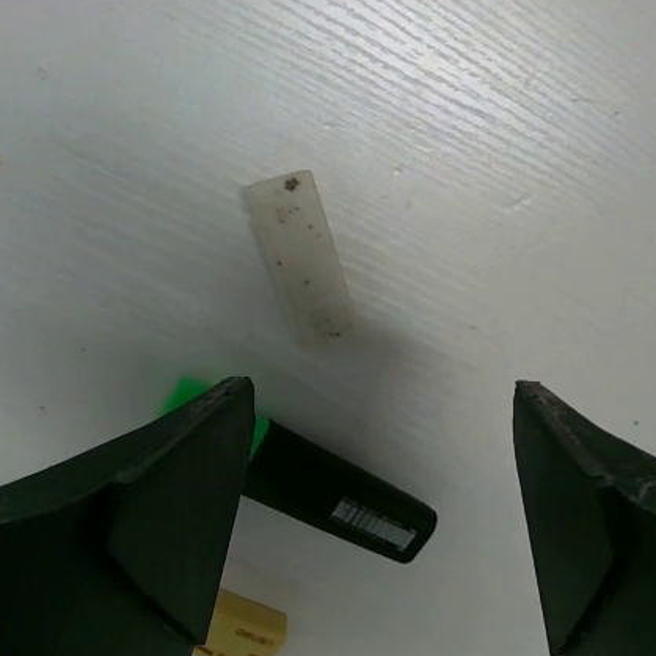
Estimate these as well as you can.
Q1. Give your best guess for how wide the white eraser is.
A1. 21 mm

Q2. Which one's further back, the tiny tan block seen at (248, 631) or the white eraser?
A2. the tiny tan block

Q3. From the image, estimate how long the white eraser really is.
A3. 54 mm

Q4. If you stretched a string from the tiny tan block seen at (248, 631) straight to the white eraser seen at (291, 228), how long would it be?
A4. 148 mm

